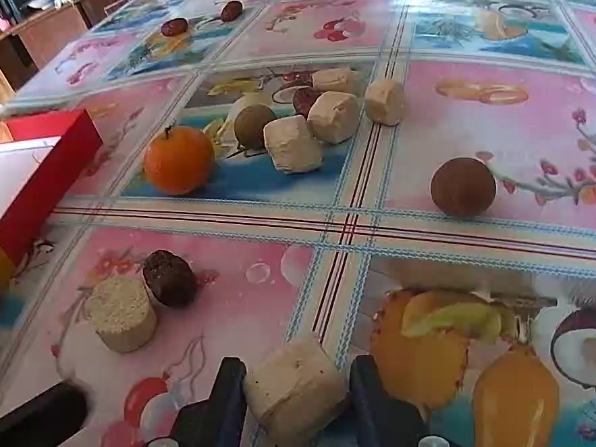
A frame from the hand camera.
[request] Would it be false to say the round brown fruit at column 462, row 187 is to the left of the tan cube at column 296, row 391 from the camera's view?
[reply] Yes
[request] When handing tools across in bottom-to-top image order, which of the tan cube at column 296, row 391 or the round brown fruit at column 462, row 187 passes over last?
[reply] The round brown fruit
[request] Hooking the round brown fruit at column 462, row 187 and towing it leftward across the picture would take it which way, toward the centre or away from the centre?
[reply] Toward the centre
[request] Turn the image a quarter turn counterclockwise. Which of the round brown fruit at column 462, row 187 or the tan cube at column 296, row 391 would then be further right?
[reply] The tan cube
